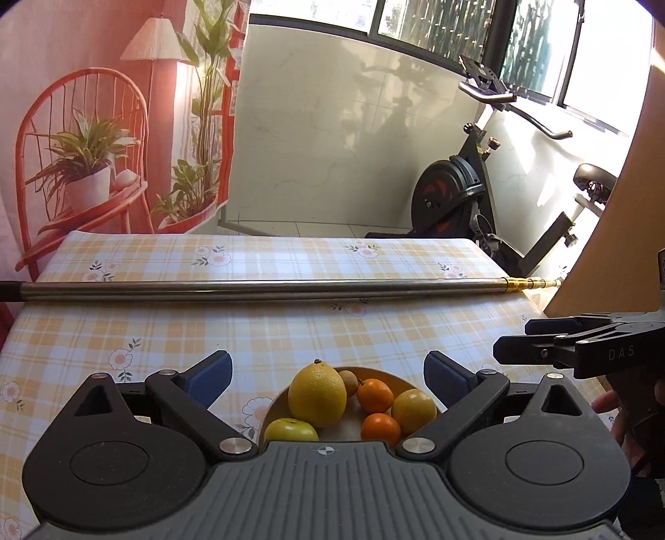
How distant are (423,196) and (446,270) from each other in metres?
1.025

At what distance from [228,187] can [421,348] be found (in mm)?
1140

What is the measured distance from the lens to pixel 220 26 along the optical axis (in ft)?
2.366

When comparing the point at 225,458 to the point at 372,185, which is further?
the point at 372,185

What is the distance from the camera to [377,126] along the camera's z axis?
4.640ft

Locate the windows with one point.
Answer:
(437, 29)

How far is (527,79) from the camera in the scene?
113.5cm

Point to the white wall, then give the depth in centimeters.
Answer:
(332,137), 139.7 centimeters

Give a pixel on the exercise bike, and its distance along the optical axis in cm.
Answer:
(469,195), 115.8 cm

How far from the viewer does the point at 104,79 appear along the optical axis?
1.468 feet

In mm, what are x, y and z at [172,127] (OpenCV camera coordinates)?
(-461, -460, 765)

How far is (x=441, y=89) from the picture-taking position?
4.445 feet

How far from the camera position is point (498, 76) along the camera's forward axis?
4.412 ft

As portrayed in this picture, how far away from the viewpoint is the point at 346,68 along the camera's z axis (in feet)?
3.912

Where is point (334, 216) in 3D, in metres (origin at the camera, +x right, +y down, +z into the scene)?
(0.046, -0.354, 1.674)

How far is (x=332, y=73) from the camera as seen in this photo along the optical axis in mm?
1194

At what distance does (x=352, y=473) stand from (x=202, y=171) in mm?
1155

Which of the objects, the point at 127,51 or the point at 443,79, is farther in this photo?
the point at 443,79

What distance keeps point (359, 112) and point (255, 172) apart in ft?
1.915
